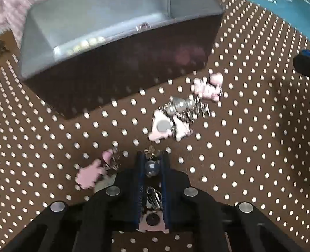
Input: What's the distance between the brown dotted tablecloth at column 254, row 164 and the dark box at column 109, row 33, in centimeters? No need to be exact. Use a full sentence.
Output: A straight line from the brown dotted tablecloth at column 254, row 164 to the dark box at column 109, row 33 would be 20cm long.
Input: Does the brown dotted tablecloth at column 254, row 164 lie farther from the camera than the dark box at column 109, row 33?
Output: no
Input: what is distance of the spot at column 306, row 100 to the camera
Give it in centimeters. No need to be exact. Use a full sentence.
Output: From the lens, the spot at column 306, row 100 is about 16cm away.
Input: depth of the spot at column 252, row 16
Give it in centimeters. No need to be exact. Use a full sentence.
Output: Looking through the camera, the spot at column 252, row 16 is about 20cm away.
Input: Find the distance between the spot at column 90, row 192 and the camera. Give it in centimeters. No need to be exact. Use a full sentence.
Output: The spot at column 90, row 192 appears at a camera distance of 13cm.
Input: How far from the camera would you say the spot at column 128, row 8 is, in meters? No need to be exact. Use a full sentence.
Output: The camera sees the spot at column 128, row 8 at a depth of 0.16m.
